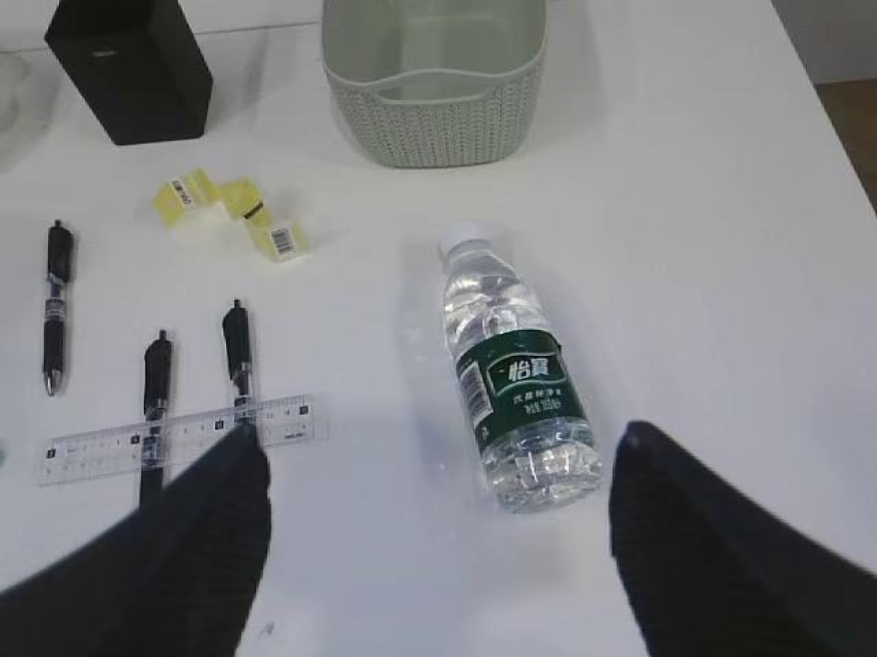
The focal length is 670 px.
[request] Quick check: is the basket at (433, 78) within 140 millimetres of the fingertips on the gripper, as the crow flies?
[reply] No
[request] Should the bottle go down or up in the frame in order to reach the basket at (433, 78)?
[reply] up
[request] Is your hand currently to the right of the bottle?
[reply] No
